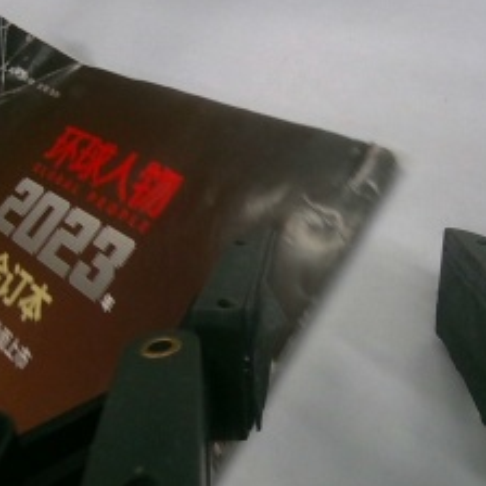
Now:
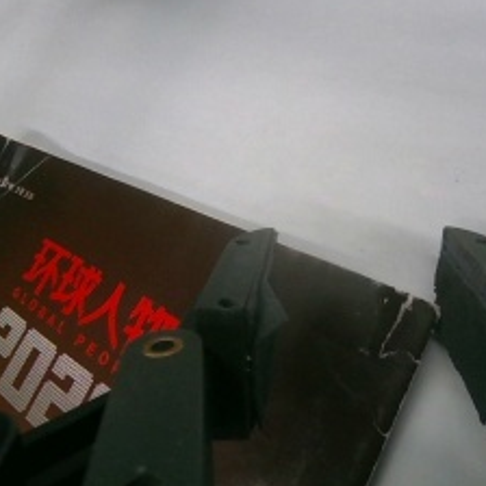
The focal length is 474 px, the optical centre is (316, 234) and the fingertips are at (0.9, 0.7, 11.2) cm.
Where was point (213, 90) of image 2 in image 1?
[243, 23]
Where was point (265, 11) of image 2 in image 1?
out of view
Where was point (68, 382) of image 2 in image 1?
[78, 228]
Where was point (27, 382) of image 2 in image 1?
[40, 231]
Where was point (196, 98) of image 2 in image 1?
[226, 29]
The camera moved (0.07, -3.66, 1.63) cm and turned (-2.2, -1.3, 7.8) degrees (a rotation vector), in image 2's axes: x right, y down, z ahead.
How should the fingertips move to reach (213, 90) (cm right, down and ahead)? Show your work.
In image 1: (243, 23)
Lens distortion: small
Without the rotation = (243, 23) rotated by (2.2, 1.3, -7.8) degrees = (223, 13)
Parallax in y = 13 − 90 = -77 px
Pixels from centre = 13 − 234 = -221 px
Depth = (focal length × move down − pixels from centre × move ahead) / parallax = (474 × (-3.66) − (-221) × 1.63) / (-77) = (-1734.84 − (-360.23)) / (-77) = -1374.61 / (-77) = 17.9 cm
Right of the camera = (x − centre x) × depth / focal length = (213 − 316) × 17.9 / 474 = -3.9 cm
Down from the camera = (y − centre y) × depth / focal length = (90 − 234) × 17.9 / 474 = -5.4 cm
Offset = (right, down, depth) − fingertips = (-3.9, -5.4, 17.9) − (0.9, 0.7, 11.2) = (-4.8, -6.1, 6.7) cm
Between the fingers? no
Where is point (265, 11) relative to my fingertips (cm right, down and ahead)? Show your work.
In image 1: out of view, so can't triangulate
Estimated depth ≈ 17.6 cm
Right of the camera = (x − centre x) × depth / focal length = (265 − 316) × 17.6 / 474 = -1.9 cm
Down from the camera = (y − centre y) × depth / focal length = (11 − 234) × 17.6 / 474 = -8.3 cm
Offset = (right, down, depth) − fingertips = (-1.9, -8.3, 17.6) − (0.9, 0.7, 11.2) = (-2.8, -9.0, 6.4) cm
Between the fingers? no
